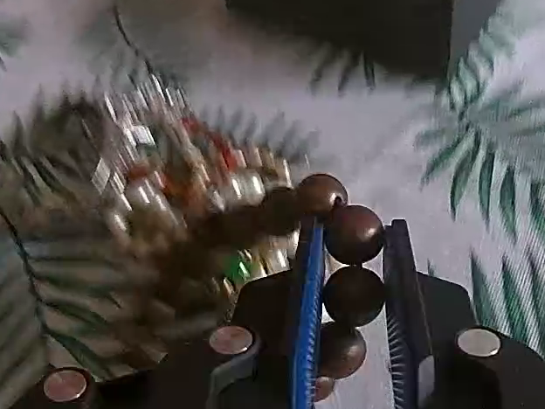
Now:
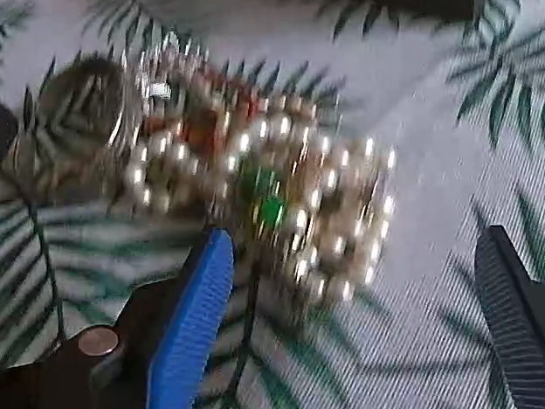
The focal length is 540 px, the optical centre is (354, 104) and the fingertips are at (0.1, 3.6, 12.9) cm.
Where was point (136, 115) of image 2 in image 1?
[118, 159]
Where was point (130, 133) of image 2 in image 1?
[111, 177]
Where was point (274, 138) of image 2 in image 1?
[247, 194]
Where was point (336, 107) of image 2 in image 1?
[308, 165]
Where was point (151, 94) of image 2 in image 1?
[134, 139]
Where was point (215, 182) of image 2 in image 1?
[189, 233]
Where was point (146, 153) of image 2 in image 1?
[126, 198]
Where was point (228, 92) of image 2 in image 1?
[206, 143]
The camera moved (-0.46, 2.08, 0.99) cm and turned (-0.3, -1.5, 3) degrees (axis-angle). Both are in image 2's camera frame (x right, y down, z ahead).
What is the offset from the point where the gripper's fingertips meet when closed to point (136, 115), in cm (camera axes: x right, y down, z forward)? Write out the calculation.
Match in image 1: (118, 159)
Lens distortion: too large to triangulate
Depth by eye ~ 18.1 cm
Right of the camera ~ -7.7 cm
Down from the camera ~ 0.4 cm
Offset = (right, down, depth) - fingertips = (-7.7, 0.4, 18.1) - (0.1, 3.6, 12.9) = (-7.8, -3.2, 5.2) cm
If I closed now, would that point be between the fingertips? no
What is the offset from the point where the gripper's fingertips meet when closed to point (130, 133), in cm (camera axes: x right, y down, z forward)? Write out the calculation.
Match in image 1: (111, 177)
Lens distortion: too large to triangulate
Depth by eye ~ 17.6 cm
Right of the camera ~ -7.8 cm
Down from the camera ~ 1.0 cm
Offset = (right, down, depth) - fingertips = (-7.8, 1.0, 17.6) - (0.1, 3.6, 12.9) = (-7.9, -2.6, 4.7) cm
If I closed now, would that point be between the fingertips? no
